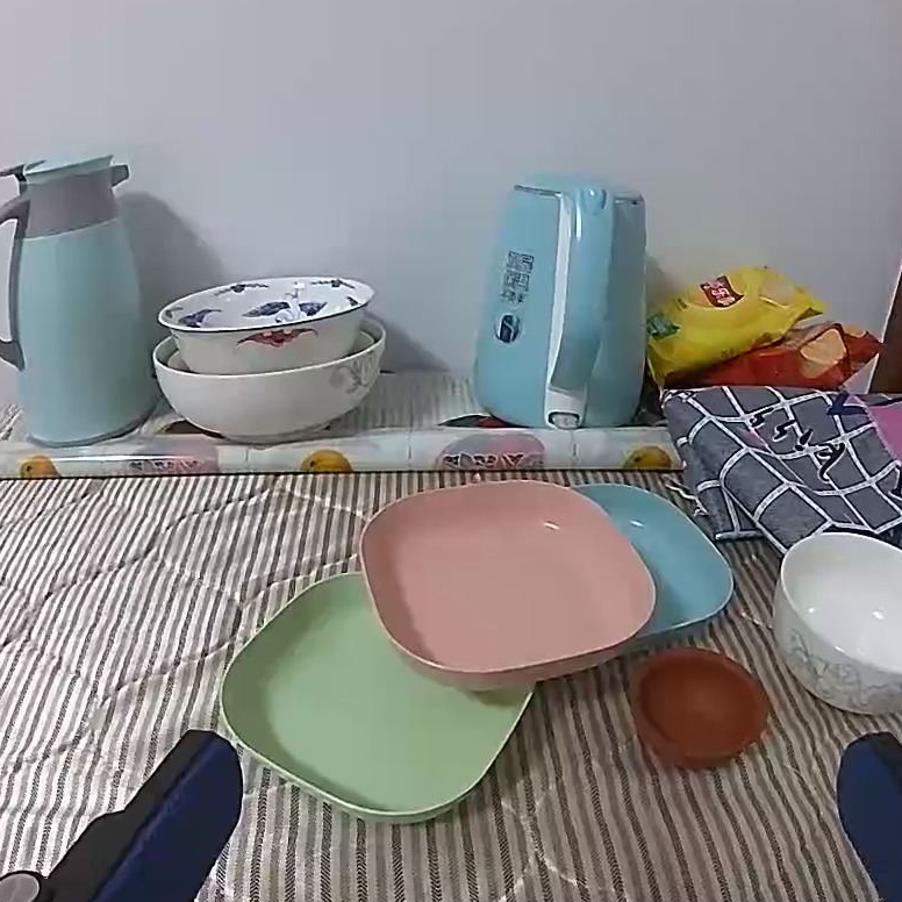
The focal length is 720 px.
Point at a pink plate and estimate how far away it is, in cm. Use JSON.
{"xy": [498, 584], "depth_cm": 38.7}
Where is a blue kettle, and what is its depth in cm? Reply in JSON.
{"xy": [563, 300], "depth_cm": 50.7}
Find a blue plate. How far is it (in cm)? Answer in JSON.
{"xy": [692, 578], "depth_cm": 44.2}
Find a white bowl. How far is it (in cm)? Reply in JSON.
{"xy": [866, 625], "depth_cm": 41.1}
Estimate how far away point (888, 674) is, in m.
0.328
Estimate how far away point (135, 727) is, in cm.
32.1
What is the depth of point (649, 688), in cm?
35.9
